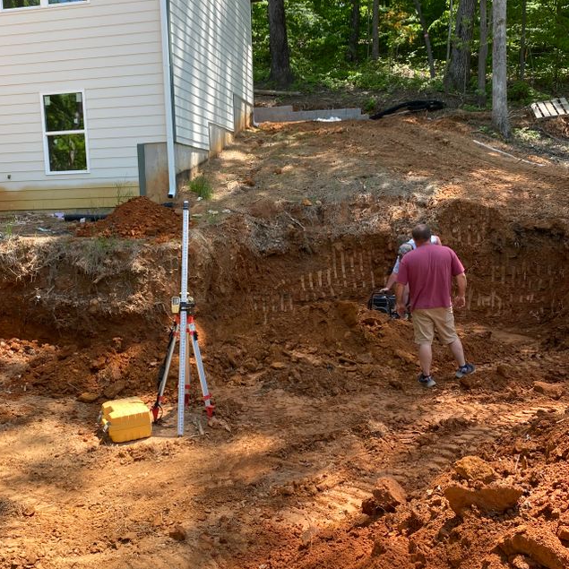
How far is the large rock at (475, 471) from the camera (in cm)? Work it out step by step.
Edges: (453, 466), (497, 476)
True size ~ 28.1 cm
Size in pixels = sqrt((497 - 453)**2 + (476 - 466)**2) = 45 px
Focal length ~ 630 px
Depth = focal length * true size / size in pixels = 630 * 28.1 / 45 = 393.4 cm
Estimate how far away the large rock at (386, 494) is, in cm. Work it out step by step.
Edges: (362, 501), (406, 501)
True size ~ 31.5 cm
Size in pixels = 406 - 362 = 44 px
Depth = focal length * true size / size in pixels = 630 * 31.5 / 44 = 451.0 cm
